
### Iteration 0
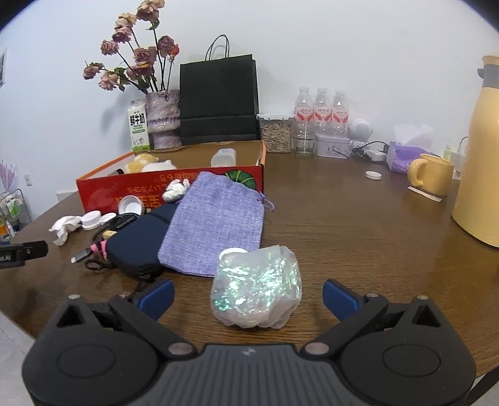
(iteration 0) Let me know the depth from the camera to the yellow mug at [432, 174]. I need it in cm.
39.8

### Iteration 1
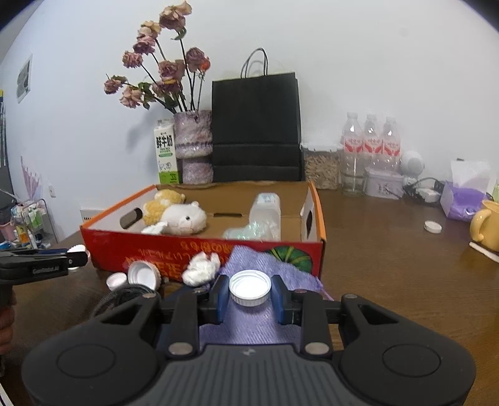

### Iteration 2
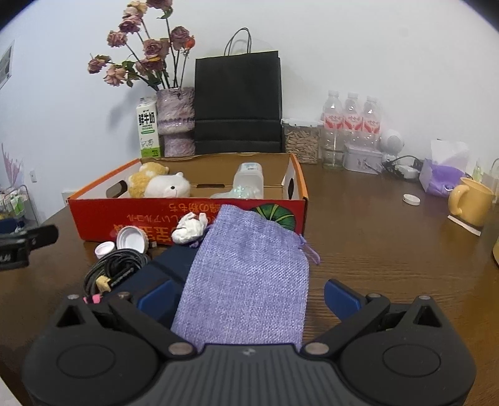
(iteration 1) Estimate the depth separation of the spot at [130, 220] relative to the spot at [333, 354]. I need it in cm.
33.1
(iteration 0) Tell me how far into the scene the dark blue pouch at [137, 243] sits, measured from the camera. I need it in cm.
21.9

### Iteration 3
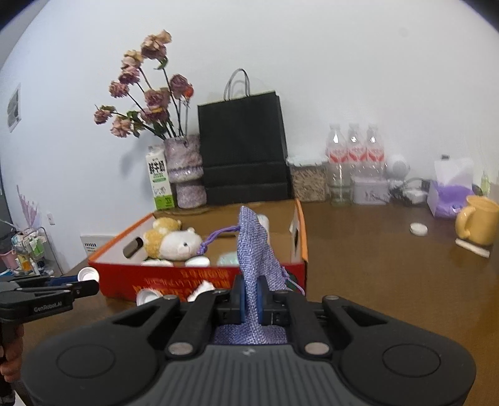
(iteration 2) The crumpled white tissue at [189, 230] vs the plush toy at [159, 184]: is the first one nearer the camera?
Yes
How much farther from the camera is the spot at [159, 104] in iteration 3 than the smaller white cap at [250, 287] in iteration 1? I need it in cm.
43.2

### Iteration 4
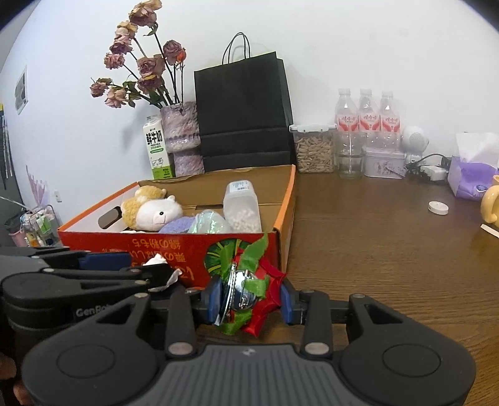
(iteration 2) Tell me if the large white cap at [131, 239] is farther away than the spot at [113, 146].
No

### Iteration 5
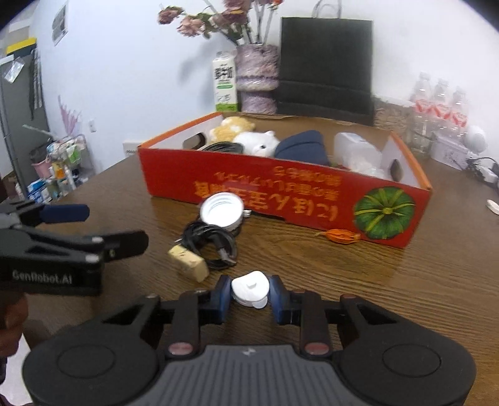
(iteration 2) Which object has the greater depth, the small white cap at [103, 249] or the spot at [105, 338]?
small white cap at [103, 249]
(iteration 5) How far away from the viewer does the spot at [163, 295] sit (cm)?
17.7
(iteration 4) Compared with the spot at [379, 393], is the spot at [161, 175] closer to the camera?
No
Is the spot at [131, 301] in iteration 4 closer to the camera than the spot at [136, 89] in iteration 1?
Yes
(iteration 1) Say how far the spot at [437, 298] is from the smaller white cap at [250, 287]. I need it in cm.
25.3
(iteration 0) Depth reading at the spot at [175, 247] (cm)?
22.5
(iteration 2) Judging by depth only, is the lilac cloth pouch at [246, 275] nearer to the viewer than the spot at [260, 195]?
Yes
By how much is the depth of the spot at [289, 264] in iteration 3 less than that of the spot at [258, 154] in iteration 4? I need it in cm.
35.1
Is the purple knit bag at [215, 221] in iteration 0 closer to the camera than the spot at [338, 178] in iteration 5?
No
